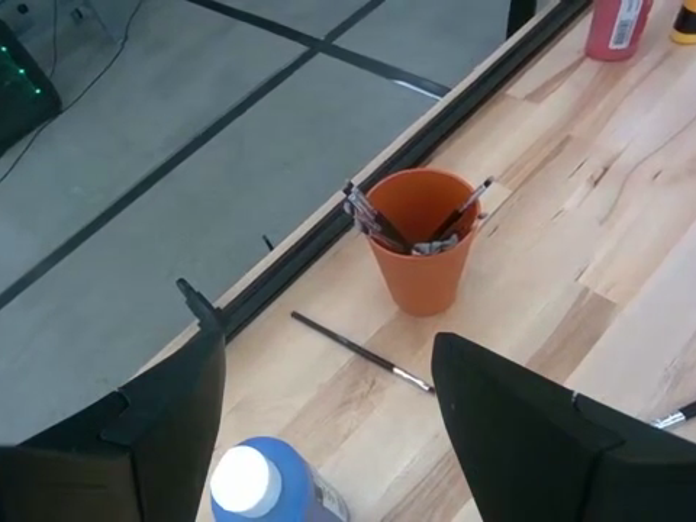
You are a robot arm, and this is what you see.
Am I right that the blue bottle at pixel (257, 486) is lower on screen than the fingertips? Yes.
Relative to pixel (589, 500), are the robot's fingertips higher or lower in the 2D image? The robot's fingertips are higher in the 2D image.
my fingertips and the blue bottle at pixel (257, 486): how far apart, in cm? The Euclidean distance from the gripper fingertips to the blue bottle at pixel (257, 486) is 11.9 centimeters.
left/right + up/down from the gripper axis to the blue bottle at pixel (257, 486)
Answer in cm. To center the blue bottle at pixel (257, 486) on the tool axis, the gripper moves 2.7 centimeters to the left and 10.0 centimeters down.
